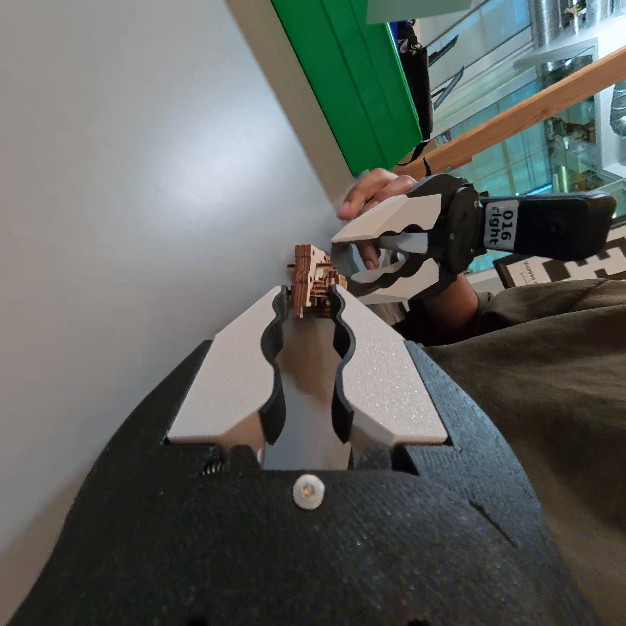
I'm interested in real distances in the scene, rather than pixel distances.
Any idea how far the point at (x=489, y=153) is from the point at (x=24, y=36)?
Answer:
6.36 meters
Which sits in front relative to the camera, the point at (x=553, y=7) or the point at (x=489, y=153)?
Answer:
The point at (x=553, y=7)
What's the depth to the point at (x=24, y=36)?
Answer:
0.10 meters
